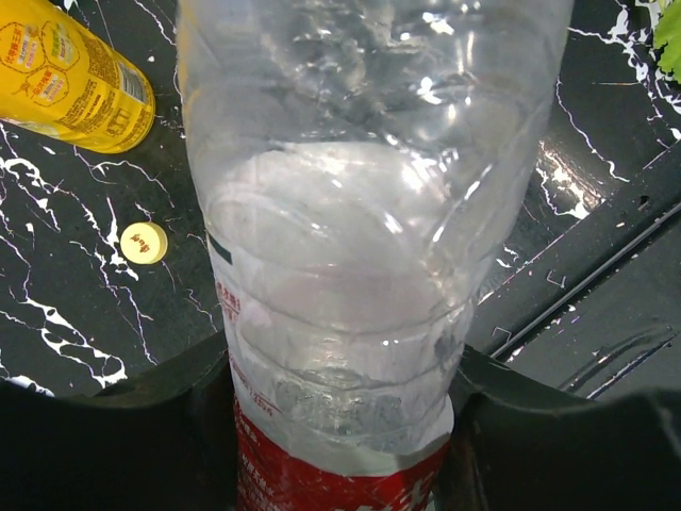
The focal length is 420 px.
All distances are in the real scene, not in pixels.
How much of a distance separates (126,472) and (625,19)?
0.375m

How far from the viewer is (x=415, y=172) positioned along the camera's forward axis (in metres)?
0.061

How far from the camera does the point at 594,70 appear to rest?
287 millimetres

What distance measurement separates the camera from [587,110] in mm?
288

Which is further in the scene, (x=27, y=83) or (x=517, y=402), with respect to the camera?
(x=27, y=83)

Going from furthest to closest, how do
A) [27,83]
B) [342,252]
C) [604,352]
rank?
[604,352], [27,83], [342,252]

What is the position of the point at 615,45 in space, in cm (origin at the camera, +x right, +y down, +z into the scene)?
(19.0, -14.9, 28.5)

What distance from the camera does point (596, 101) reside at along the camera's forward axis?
28.8 centimetres

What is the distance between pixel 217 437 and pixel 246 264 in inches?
1.67

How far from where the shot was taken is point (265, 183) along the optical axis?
0.063 metres

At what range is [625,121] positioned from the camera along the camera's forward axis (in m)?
0.288

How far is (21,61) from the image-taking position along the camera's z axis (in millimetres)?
188

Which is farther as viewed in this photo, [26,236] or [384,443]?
[26,236]

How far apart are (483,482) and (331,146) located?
59 mm

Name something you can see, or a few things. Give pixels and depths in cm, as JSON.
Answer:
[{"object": "red-label bottle", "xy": [351, 213], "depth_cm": 6.0}]

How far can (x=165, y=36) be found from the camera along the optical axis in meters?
0.298

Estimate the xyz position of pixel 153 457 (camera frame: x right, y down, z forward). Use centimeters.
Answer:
(-2.6, 2.7, 5.7)

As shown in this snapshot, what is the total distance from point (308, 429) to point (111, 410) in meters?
0.031
